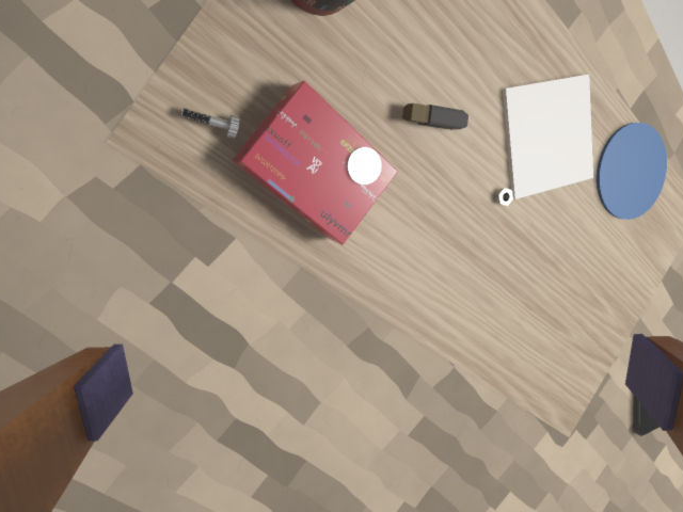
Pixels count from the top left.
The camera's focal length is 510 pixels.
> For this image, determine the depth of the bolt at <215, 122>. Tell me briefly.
The range from the camera to the bolt at <215, 122> is 32.3 cm.
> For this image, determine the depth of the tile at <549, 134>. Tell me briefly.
The range from the camera to the tile at <549, 134> is 42.8 cm.
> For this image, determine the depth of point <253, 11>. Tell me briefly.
The range from the camera to point <253, 11> is 32.8 cm.
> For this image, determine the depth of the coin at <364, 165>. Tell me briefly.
The range from the camera to the coin at <364, 165> is 34.3 cm.
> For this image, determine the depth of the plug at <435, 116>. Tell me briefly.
The range from the camera to the plug at <435, 116> is 36.9 cm.
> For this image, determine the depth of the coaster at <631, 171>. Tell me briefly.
The range from the camera to the coaster at <631, 171> is 47.3 cm.
